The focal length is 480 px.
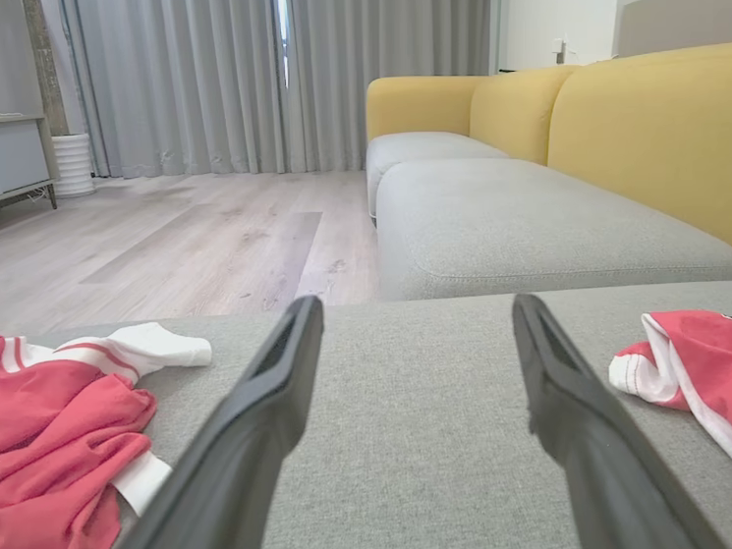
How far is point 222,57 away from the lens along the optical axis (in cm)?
346.5

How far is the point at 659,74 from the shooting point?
3.336 ft

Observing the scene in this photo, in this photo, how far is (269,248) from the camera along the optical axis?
1.920m

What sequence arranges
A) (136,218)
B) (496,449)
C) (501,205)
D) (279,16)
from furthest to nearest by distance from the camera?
(279,16) > (136,218) > (501,205) > (496,449)

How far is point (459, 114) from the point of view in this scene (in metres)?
2.738

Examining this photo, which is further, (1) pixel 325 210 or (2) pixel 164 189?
(2) pixel 164 189

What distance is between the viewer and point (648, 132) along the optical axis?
1.024 meters

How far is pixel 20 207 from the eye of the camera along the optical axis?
9.172ft

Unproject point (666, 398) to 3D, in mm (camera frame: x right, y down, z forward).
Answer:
(188, 78, 281)

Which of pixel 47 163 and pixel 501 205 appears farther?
pixel 47 163

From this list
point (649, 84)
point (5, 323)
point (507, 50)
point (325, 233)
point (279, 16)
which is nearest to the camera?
point (649, 84)

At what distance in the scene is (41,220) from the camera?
247.6 centimetres

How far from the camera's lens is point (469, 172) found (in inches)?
49.11

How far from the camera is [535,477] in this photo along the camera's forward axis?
0.805ft

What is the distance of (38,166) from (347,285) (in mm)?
2002

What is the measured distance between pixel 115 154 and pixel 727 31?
12.291 ft

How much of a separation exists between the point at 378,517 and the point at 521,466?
81mm

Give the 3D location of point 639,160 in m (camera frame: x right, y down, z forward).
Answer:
(0.640, -0.268, 1.062)

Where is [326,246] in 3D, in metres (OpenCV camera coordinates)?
(-0.150, -0.112, 1.919)

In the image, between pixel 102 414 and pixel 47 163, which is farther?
pixel 47 163

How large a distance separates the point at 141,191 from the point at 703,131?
3.103 meters

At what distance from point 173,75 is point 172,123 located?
1.088ft

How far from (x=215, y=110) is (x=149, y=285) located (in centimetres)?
235.6
